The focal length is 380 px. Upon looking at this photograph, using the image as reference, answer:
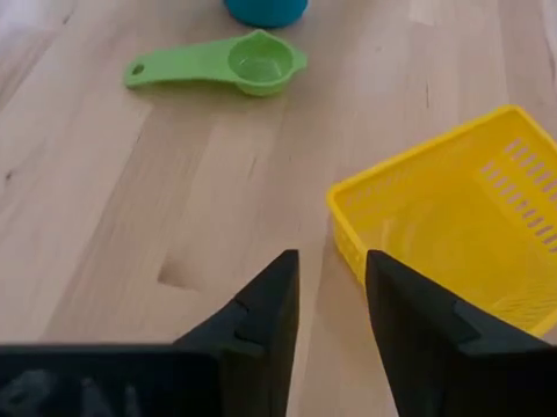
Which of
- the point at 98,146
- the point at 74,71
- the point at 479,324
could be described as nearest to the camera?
the point at 479,324

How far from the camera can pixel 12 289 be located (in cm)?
20.5

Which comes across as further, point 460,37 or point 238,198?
point 460,37

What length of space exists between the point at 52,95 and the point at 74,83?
0.017m

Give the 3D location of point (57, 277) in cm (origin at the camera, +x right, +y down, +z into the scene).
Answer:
(-11.9, 3.7, 20.9)

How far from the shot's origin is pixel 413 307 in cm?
7.2

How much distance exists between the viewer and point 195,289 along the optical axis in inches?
8.40

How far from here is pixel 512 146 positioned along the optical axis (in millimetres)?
235

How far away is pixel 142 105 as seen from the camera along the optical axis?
27.0cm

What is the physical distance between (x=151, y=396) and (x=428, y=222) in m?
0.239

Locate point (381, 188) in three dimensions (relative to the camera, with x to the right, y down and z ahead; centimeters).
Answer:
(5.8, -1.1, 21.0)

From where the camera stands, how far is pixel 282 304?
0.236 ft

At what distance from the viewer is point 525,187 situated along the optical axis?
23.7 centimetres

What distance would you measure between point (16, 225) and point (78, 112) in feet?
0.281

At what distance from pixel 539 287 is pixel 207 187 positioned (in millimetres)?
213

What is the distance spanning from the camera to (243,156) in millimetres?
257

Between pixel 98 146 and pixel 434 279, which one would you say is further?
pixel 98 146

